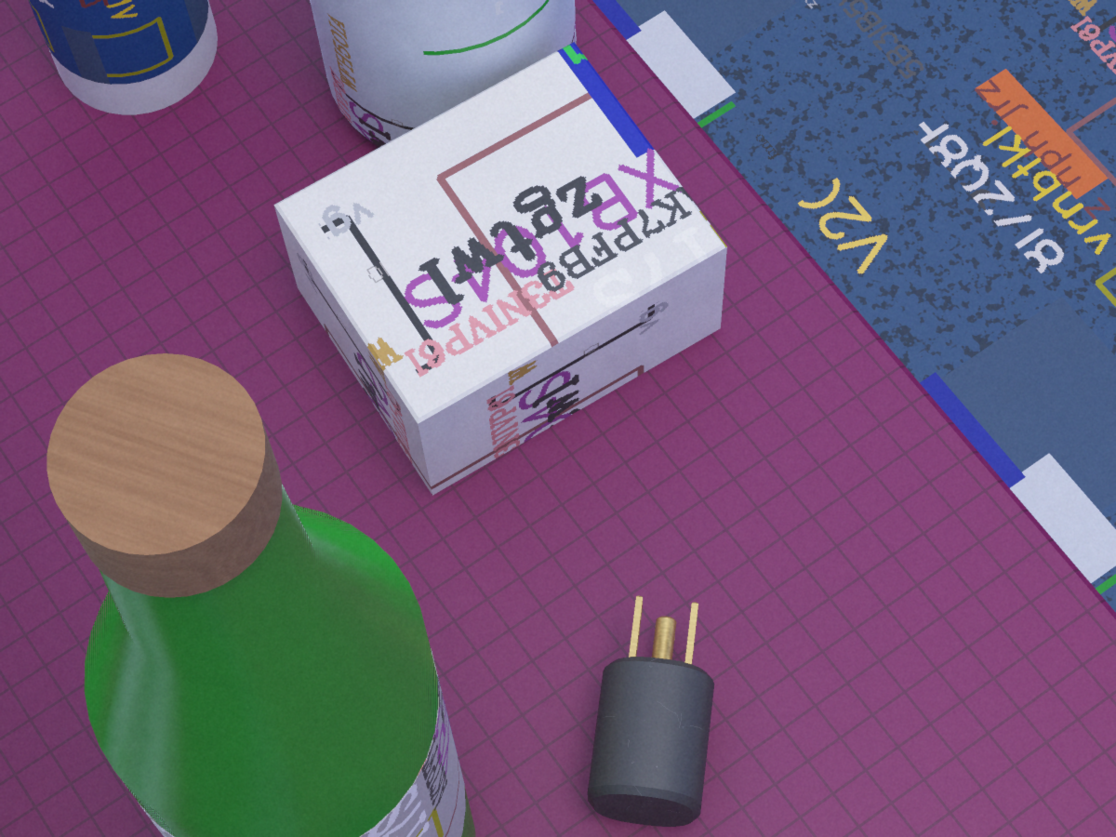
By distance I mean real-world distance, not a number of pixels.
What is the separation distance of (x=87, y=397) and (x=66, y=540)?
0.25 m

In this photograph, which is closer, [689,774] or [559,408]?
[689,774]

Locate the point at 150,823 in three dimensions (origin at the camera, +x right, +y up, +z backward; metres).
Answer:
(-0.094, -0.093, -0.531)

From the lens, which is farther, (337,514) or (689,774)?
(337,514)

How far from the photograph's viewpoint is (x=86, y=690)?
39.7 centimetres

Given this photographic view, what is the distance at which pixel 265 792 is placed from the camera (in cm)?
38.0

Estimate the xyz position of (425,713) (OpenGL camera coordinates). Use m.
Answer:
(-0.023, -0.052, -0.403)

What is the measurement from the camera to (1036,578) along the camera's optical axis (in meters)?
0.55

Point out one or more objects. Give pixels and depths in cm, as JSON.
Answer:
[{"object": "box", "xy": [505, 265], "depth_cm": 53.7}, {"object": "bottle", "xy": [244, 626], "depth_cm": 34.2}]

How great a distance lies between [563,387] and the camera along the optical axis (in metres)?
0.55

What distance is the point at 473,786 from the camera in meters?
0.53

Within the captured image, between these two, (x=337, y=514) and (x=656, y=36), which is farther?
(x=656, y=36)

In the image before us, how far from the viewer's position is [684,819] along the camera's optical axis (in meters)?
0.52

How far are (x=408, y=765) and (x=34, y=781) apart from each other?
0.535 feet

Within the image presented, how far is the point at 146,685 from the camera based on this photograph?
0.37 metres

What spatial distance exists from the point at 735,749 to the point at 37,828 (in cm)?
16.2

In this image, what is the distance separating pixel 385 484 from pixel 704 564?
8.0 cm

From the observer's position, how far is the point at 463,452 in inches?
21.65
